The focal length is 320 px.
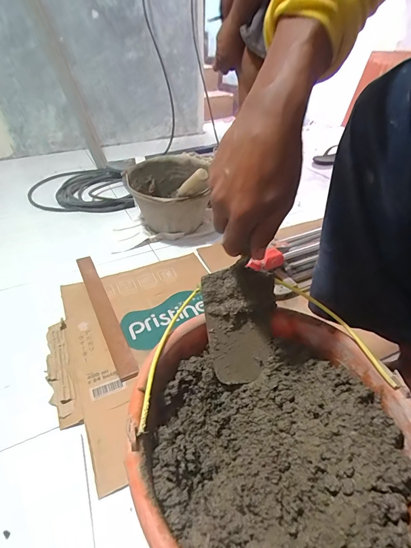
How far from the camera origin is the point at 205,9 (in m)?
1.565

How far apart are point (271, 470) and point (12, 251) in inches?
31.91

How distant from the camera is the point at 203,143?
201.5 centimetres

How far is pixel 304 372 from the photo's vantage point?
376mm

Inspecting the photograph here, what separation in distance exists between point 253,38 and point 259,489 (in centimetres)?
92.2

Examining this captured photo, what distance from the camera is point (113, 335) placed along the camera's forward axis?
2.061 ft

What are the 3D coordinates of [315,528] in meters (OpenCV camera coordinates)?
(0.090, 0.209, 0.262)

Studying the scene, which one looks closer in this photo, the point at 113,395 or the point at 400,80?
the point at 400,80

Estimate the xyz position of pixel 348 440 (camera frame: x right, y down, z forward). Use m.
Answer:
(0.138, 0.161, 0.309)

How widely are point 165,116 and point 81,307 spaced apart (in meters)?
1.520

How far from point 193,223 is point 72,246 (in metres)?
0.343

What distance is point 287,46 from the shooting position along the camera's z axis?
28.0 cm

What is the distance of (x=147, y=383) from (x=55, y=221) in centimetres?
86.6

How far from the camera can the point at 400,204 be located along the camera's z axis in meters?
0.331

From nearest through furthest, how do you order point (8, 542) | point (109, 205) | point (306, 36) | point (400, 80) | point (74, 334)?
1. point (306, 36)
2. point (400, 80)
3. point (8, 542)
4. point (74, 334)
5. point (109, 205)

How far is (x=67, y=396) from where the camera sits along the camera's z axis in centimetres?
52.1

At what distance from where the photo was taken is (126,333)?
63.4 centimetres

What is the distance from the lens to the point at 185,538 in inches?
9.10

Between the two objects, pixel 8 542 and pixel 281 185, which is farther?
pixel 8 542

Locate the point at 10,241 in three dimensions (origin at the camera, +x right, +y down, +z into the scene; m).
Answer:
(-0.536, -0.089, 0.878)

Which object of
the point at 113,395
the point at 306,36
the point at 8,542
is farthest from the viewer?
the point at 113,395

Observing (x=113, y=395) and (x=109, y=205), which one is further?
(x=109, y=205)

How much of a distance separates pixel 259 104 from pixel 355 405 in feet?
0.999
